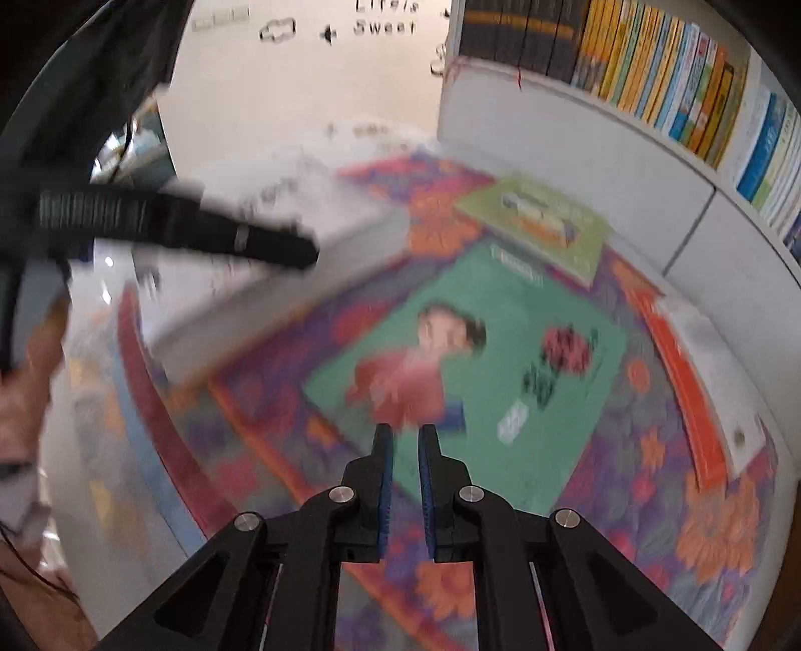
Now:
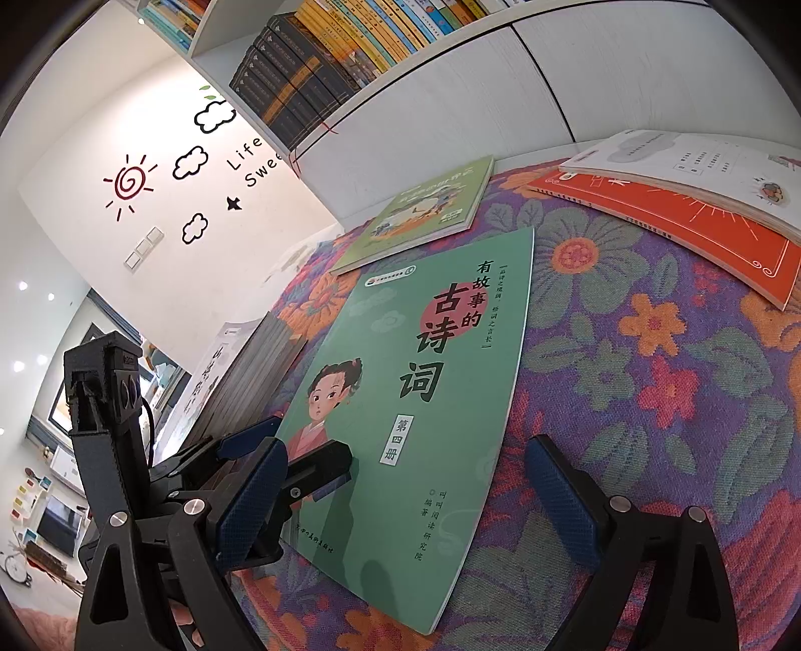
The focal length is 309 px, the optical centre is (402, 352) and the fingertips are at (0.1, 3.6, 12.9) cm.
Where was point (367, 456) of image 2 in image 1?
[482, 419]
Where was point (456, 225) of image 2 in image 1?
[580, 275]
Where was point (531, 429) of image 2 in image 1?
[589, 467]
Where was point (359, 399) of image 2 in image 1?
[480, 364]
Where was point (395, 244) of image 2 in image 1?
[521, 236]
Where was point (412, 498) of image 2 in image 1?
[515, 472]
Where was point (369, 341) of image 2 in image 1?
[493, 315]
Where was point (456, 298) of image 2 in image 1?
[572, 342]
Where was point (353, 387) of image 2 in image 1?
[475, 346]
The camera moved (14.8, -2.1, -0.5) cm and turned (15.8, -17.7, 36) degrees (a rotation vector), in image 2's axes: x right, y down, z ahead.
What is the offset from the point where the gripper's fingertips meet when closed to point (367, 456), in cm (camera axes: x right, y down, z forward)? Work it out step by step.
Same point in image 1: (482, 419)
Lens distortion: small
Corrected for the turn = (482, 419) rotated by (-15.8, 17.7, -36) degrees = (666, 417)
Disparity in x = 666 - 367 = 299 px
Pixels from centre = 666 - 402 = 264 px
Depth = (focal length * move right - pixels from centre * move ahead) / disparity = (309 * 14.8 - 264 * (-0.5)) / 299 = (4573.2 - (-132)) / 299 = 4705.2 / 299 = 15.7 cm
Right of the camera: about -1.9 cm
Down from the camera: about 5.5 cm
From the fingertips = (right, down, depth) - fingertips = (-1.9, 5.5, 15.7) - (0.1, 3.6, 12.9) = (-2.0, 1.9, 2.8) cm
Between the fingers? no
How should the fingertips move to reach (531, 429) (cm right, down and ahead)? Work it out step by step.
Same point in image 1: (589, 467)
Lens distortion: too large to triangulate
Estimated depth: about 11.2 cm
Right of the camera: about 5.1 cm
Down from the camera: about 3.0 cm
From the fingertips = (right, down, depth) - fingertips = (5.1, 3.0, 11.2) - (0.1, 3.6, 12.9) = (5.0, -0.6, -1.7) cm
Between the fingers? maybe
